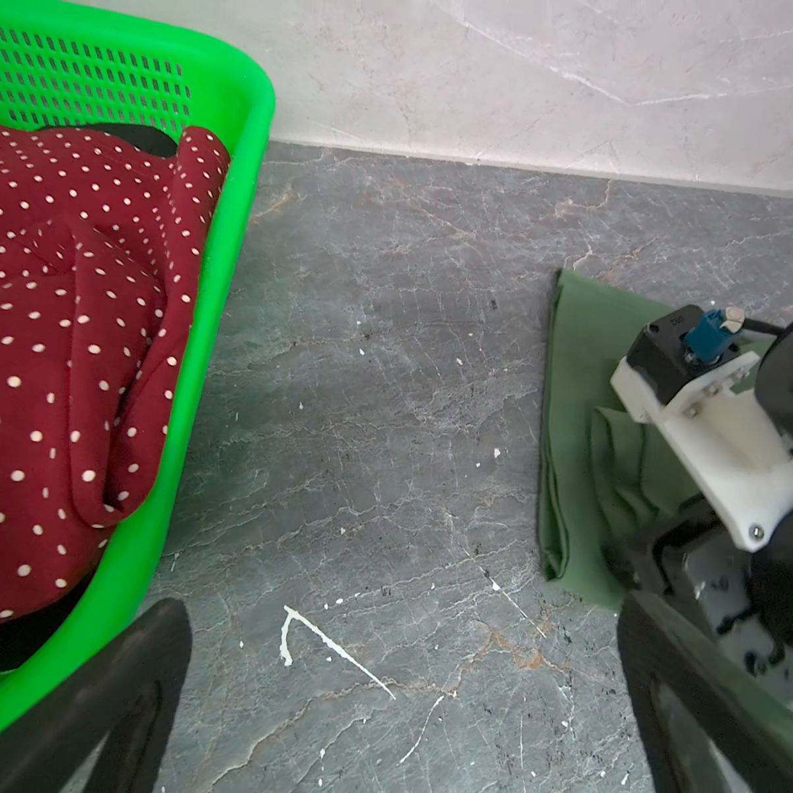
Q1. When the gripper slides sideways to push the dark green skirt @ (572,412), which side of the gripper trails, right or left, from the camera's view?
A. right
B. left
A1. B

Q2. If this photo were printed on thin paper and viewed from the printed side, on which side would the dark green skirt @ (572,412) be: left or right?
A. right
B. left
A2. A

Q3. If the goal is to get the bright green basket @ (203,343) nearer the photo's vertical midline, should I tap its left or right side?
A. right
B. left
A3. B

